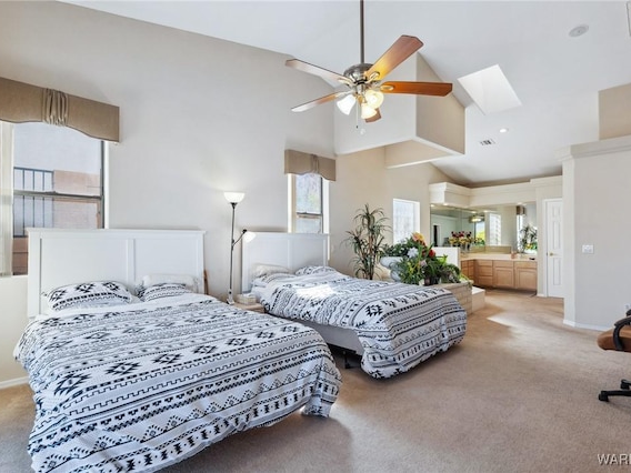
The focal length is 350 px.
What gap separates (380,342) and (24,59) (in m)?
3.94

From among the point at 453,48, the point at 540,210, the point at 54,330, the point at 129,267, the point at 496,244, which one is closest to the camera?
the point at 54,330

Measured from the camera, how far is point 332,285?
161 inches

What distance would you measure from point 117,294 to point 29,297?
2.33 feet

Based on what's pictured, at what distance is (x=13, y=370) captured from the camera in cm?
296

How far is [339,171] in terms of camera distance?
18.9 feet

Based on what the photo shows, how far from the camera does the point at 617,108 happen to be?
186 inches

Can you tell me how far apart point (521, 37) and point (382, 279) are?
3.87 m

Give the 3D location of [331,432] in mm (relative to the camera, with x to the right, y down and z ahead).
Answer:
(102, 1268, 2270)

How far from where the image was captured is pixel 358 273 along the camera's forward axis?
5996 mm

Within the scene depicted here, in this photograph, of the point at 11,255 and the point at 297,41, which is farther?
the point at 297,41

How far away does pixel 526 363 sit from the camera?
3.52 metres

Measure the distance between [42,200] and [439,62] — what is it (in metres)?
4.73

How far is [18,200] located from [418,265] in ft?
15.7

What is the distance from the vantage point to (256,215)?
4.65m

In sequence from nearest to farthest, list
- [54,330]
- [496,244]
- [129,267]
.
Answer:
[54,330] < [129,267] < [496,244]

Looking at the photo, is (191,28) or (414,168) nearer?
(191,28)

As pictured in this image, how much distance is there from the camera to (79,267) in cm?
316

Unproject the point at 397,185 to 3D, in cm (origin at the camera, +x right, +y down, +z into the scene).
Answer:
(160, -99, 695)

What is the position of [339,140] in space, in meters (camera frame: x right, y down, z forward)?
(0.37, -1.52, 5.55)

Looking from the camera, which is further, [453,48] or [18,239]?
[453,48]

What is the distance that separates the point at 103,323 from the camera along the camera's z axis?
238 cm

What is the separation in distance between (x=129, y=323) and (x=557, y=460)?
9.03ft
